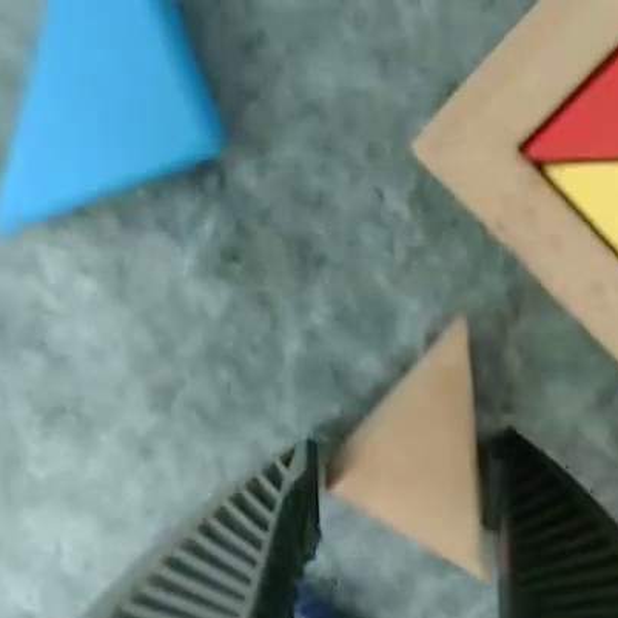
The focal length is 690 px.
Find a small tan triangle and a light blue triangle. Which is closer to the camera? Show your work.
Small tan triangle: at (415, 469), depth ≈ 11.6 cm
Light blue triangle: at (108, 99), depth ≈ 8.8 cm
Depths: 8.8 < 11.6
Closer: light blue triangle
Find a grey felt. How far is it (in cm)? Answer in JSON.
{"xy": [130, 384], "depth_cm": 11.5}
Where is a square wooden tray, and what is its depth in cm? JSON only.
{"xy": [592, 293], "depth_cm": 10.2}
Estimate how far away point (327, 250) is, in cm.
10.7
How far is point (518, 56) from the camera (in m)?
0.089
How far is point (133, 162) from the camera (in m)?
0.091
